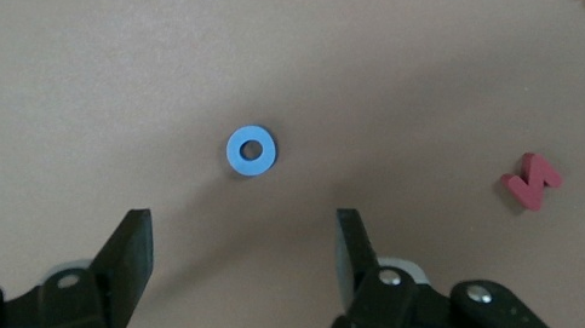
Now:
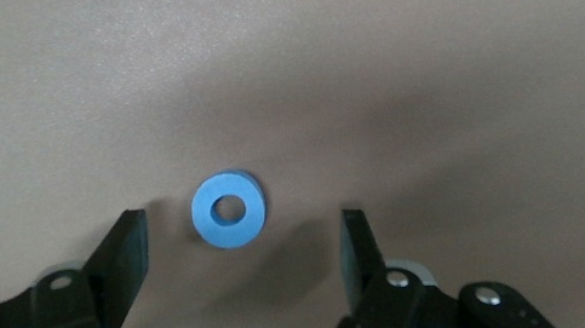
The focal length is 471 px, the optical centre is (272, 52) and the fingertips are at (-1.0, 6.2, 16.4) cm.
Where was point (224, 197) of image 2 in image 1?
[248, 141]
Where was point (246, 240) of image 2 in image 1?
[264, 169]
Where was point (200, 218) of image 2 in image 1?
[232, 156]
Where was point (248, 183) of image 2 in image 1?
[264, 131]
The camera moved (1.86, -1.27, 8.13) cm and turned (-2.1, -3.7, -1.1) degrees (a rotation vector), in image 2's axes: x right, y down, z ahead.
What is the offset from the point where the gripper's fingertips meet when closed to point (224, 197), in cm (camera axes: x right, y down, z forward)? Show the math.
In image 1: (248, 141)
Lens distortion: small
Corrected for the turn = (248, 141) rotated by (2.1, 3.7, 1.1) degrees = (277, 123)
Parallax in y = 123 - 197 = -74 px
Pixels from centre = 123 - 52 = 71 px
Depth = (focal length * move down - pixels from centre * move ahead) / parallax = (471 * (-1.27) - 71 * 8.13) / (-74) = (-598.17 - 577.23) / (-74) = -1175.4 / (-74) = 15.9 cm
Right of the camera = (x - centre x) * depth / focal length = (224 - 272) * 15.9 / 471 = -1.6 cm
Down from the camera = (y - centre y) * depth / focal length = (197 - 52) * 15.9 / 471 = 4.9 cm
From the fingertips = (right, down, depth) - fingertips = (-1.6, 4.9, 15.9) - (-1.0, 6.2, 16.4) = (-0.6, -1.3, -0.5) cm
Between the fingers? maybe
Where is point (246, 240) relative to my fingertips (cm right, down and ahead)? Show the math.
In image 1: (264, 169)
Lens distortion: small
Corrected for the turn = (264, 169) rotated by (2.1, 3.7, 1.1) degrees = (292, 151)
Parallax in y = 151 - 240 = -89 px
Pixels from centre = 151 - 52 = 99 px
Depth = (focal length * move down - pixels from centre * move ahead) / parallax = (471 * (-1.27) - 99 * 8.13) / (-89) = (-598.17 - 804.87) / (-89) = -1403.04 / (-89) = 15.8 cm
Right of the camera = (x - centre x) * depth / focal length = (246 - 272) * 15.8 / 471 = -0.9 cm
Down from the camera = (y - centre y) * depth / focal length = (240 - 52) * 15.8 / 471 = 6.3 cm
From the fingertips = (right, down, depth) - fingertips = (-0.9, 6.3, 15.8) - (-1.0, 6.2, 16.4) = (0.1, 0.1, -0.6) cm
Between the fingers? yes
